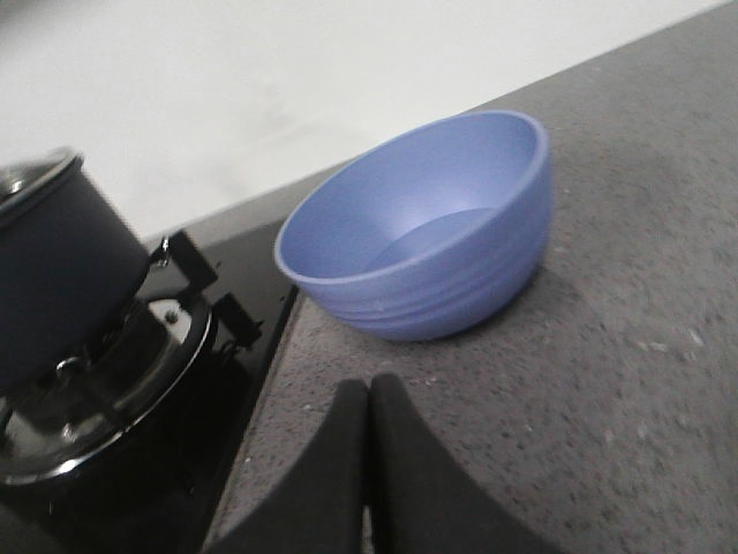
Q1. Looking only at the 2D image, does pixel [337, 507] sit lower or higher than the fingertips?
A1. lower

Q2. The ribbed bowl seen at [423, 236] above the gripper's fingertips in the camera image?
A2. yes

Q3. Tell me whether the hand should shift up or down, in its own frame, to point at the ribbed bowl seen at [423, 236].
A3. down

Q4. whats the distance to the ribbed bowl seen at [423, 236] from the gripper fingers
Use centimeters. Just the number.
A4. 23.9

